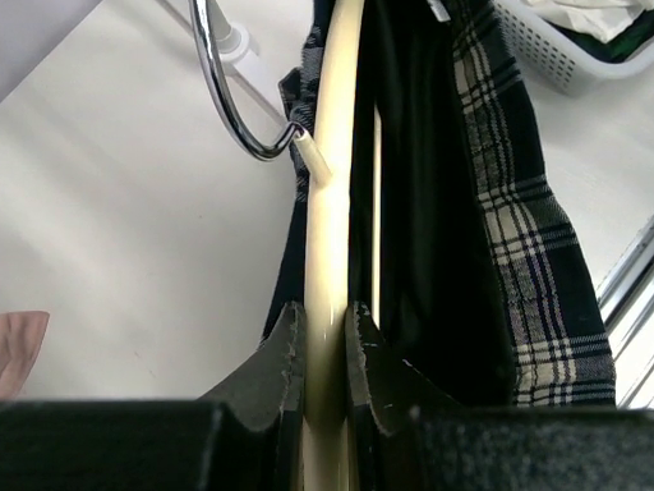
The spot at pixel column 106, row 151 is at a depth of 593 millimetres.
Looking through the camera, the spot at pixel column 153, row 382 is about 510 millimetres away.
Between the spot at pixel column 646, row 284 and the spot at pixel column 271, row 55, the nearer to the camera turns out to be the spot at pixel column 646, row 284.
By my estimate, the spot at pixel column 166, row 316 is 528 millimetres from the camera.
The distance between the camera and the spot at pixel column 509, row 14 comes out to 471 millimetres.
In this image, the depth of the spot at pixel column 282, row 403 is roughly 74 millimetres.
